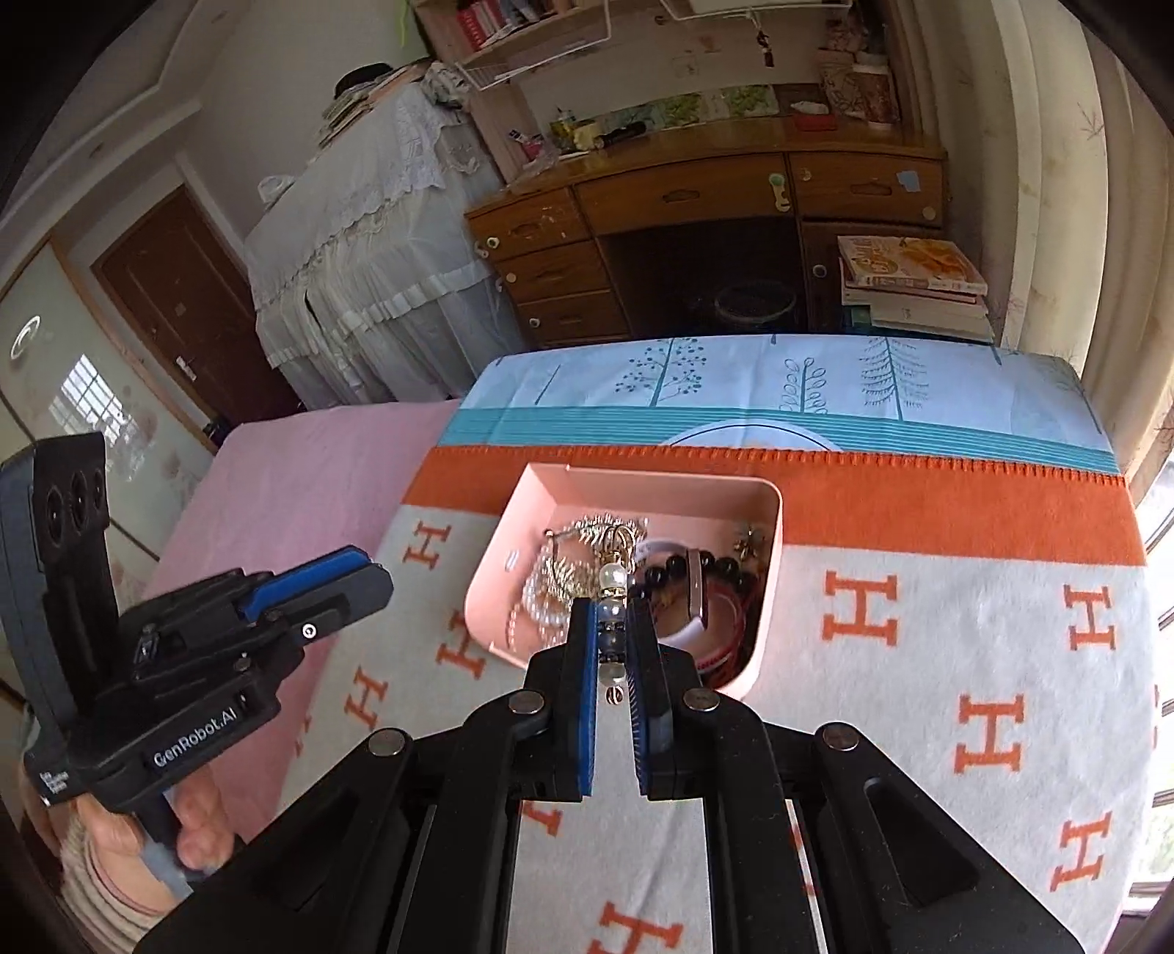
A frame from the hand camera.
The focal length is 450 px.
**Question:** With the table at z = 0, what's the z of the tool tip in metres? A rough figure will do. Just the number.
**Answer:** 0.14

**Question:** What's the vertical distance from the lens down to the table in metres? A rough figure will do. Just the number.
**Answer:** 0.26

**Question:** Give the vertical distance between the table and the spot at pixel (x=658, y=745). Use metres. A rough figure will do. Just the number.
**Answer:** 0.17

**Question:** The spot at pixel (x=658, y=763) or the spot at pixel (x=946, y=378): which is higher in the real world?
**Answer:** spot at pixel (x=658, y=763)

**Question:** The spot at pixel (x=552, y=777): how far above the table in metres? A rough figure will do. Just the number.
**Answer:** 0.18

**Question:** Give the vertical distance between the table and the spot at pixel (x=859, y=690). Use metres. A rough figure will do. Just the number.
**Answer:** 0.00

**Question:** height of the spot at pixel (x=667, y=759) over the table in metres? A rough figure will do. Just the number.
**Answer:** 0.17

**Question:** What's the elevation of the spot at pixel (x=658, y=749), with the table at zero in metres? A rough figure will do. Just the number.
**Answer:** 0.17

